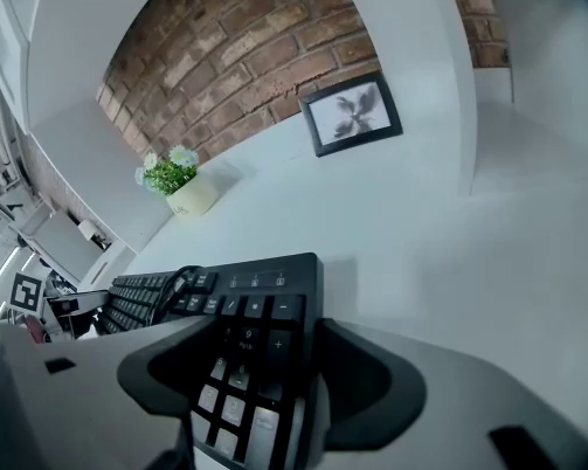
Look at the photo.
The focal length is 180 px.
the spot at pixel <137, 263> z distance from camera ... 0.37 meters
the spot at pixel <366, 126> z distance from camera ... 0.27 meters
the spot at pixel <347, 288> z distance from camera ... 0.14 meters
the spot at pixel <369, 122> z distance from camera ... 0.26 meters
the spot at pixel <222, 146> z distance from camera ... 0.46 meters
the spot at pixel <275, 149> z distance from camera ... 0.36 meters
